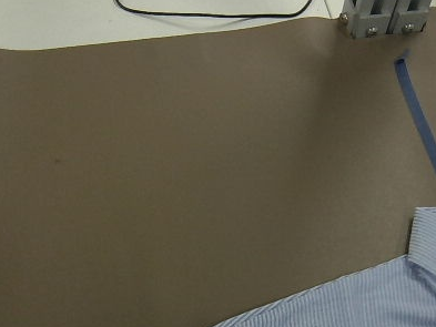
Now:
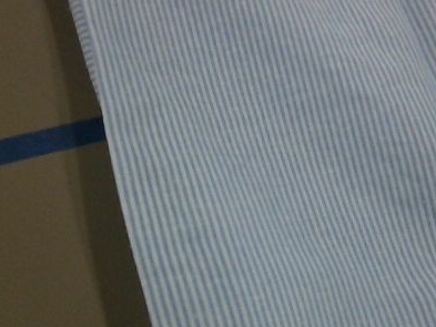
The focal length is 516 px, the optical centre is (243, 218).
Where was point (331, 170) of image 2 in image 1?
out of view
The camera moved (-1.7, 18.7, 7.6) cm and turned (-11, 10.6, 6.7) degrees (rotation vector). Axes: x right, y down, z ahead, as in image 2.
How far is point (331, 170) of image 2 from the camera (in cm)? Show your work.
Match in image 1: out of view, so can't triangulate
Depth by eye ≈ 18.8 cm
